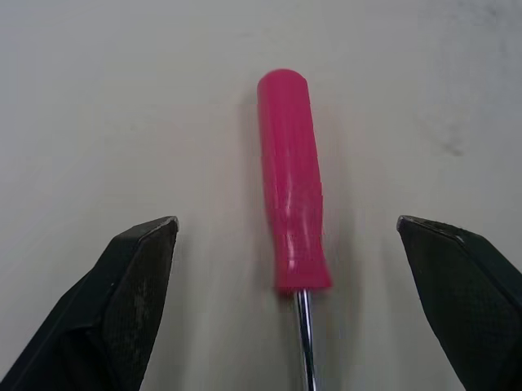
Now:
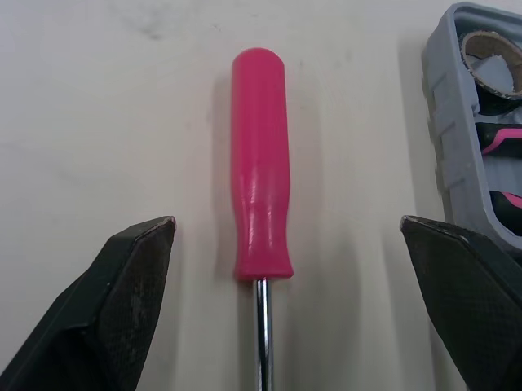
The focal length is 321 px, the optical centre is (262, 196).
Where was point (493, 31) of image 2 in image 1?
out of view
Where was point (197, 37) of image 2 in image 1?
[495, 155]
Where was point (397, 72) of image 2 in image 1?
out of view
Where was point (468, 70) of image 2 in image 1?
out of view
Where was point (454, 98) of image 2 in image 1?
out of view
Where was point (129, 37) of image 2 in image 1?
[438, 153]
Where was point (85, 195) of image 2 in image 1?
hidden
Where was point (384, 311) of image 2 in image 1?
out of view
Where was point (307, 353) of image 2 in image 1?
out of view
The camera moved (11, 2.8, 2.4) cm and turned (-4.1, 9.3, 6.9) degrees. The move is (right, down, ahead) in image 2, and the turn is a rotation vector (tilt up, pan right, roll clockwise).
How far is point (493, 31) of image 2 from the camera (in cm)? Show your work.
Match in image 1: out of view, so can't triangulate
Estimated depth ≈ 15.4 cm
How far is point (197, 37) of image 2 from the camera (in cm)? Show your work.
Match in image 1: (495, 155)
Lens distortion: small
With the camera's turn undone = (495, 155) rotated by (4.1, -9.3, -6.9) degrees = (419, 114)
Disparity in x = 419 − 197 = 222 px
Pixels from centre = 419 − 262 = 157 px
Depth = (focal length × move right − pixels from centre × move ahead) ÷ disparity = (321 × 11 − 157 × 2.4) ÷ 222 = (3531 − 376.8) ÷ 222 = 3154.2 ÷ 222 = 14.2 cm
